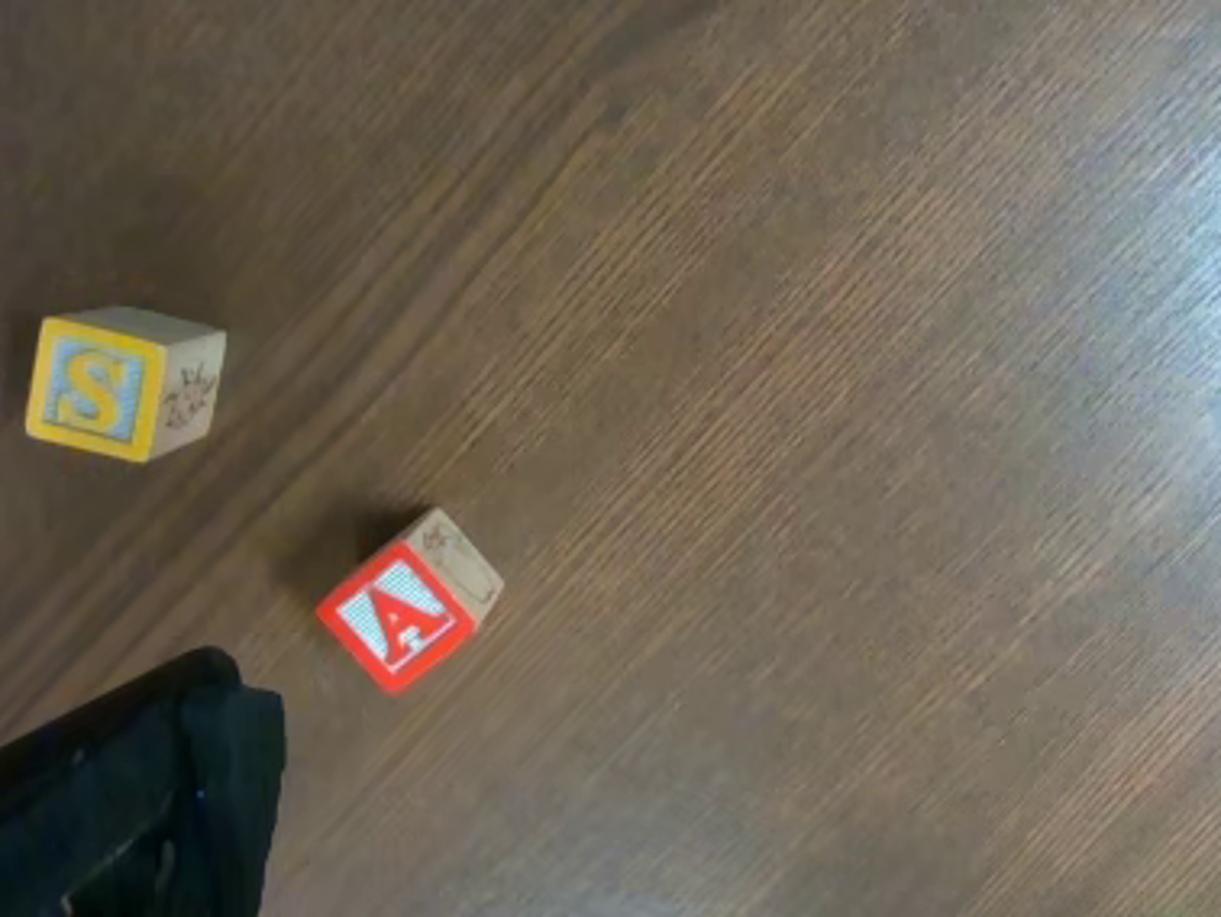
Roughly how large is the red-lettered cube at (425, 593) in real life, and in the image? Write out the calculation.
Physical size: about 3.9 cm
Edges: (355, 653), (476, 551)
Size in the image = sqrt((476 - 355)^2 + (653 - 551)^2) = 158 px
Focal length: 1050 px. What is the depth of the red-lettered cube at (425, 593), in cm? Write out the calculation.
Depth = focal length * physical size / size in the image = 1050 * 3.9 / 158 = 25.9 cm
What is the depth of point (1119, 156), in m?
0.28
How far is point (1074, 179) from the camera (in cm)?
28.4
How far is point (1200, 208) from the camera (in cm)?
28.6
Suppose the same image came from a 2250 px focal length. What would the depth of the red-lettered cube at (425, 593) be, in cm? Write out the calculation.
Depth = focal length * physical size / size in the image = 2250 * 3.9 / 158 = 55.5 cm
